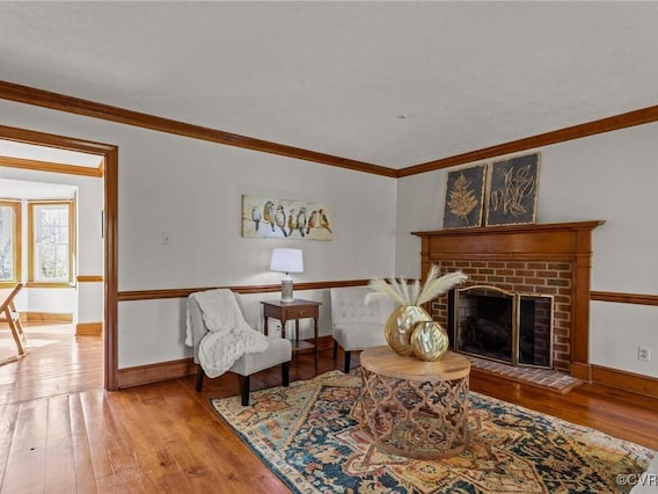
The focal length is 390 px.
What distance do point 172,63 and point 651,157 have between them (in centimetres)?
379

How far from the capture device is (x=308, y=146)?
4.39 meters

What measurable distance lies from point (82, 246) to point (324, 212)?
135 inches

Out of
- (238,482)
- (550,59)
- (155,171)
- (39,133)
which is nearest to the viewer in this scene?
(238,482)

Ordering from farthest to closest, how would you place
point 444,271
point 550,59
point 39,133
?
point 444,271 → point 39,133 → point 550,59

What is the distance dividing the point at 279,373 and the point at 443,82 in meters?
2.89

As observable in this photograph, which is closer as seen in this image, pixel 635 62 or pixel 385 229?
pixel 635 62

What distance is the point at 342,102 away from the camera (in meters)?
3.10

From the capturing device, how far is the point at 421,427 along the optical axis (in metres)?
2.31

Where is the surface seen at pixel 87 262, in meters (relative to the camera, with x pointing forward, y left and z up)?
(5.34, 3.35, -0.22)

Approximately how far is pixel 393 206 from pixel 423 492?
4010mm

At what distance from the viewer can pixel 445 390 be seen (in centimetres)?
261

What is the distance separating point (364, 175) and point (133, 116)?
283cm

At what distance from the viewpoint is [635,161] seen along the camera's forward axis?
11.2 ft

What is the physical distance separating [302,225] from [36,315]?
520 cm

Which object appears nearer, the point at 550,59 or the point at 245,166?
the point at 550,59

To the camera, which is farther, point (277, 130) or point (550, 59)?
point (277, 130)

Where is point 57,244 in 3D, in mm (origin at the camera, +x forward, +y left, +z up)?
(6604, 4674, 49)

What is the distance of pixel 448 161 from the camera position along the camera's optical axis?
482cm

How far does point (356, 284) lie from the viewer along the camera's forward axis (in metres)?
5.10

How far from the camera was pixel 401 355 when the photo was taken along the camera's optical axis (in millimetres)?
2635

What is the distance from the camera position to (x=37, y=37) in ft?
7.08

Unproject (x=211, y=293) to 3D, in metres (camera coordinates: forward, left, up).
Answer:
(3.53, 1.07, -0.43)
